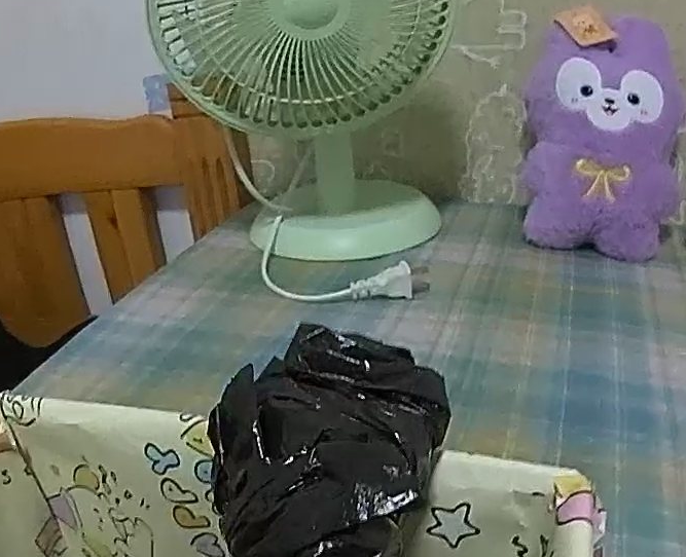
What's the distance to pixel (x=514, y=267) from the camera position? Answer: 0.491 metres
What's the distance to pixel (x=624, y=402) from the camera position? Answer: 0.326 metres
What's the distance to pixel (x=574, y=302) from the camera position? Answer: 0.434 metres
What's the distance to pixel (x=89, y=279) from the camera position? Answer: 0.852 metres
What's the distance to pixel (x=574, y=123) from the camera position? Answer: 0.493 metres
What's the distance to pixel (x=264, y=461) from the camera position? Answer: 0.130 metres
